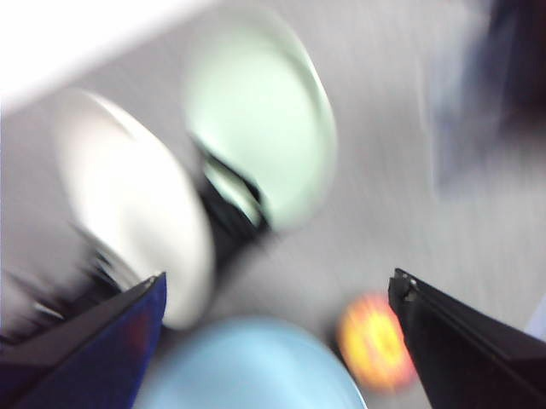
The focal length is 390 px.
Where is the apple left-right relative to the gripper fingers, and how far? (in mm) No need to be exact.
82 millimeters to the right.

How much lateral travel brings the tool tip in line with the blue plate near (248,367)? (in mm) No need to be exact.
30 millimeters to the left.

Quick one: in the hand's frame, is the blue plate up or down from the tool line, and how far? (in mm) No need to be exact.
211 millimeters down.

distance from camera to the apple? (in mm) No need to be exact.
341 millimeters.

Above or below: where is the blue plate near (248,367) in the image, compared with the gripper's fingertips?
Below.

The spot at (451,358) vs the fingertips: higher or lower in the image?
Lower.

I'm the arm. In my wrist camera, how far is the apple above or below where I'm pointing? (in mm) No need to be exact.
161 millimeters down.

